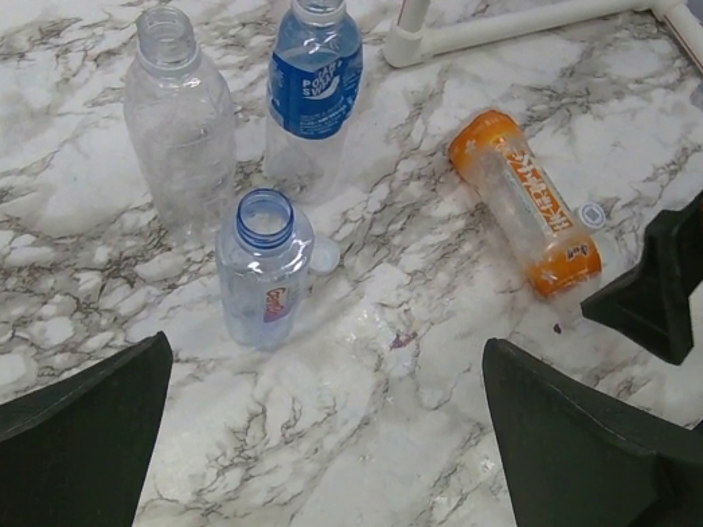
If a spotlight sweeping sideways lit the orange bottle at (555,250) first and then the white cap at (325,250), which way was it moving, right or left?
left
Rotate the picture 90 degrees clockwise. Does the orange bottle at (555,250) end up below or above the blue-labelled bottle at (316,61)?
below
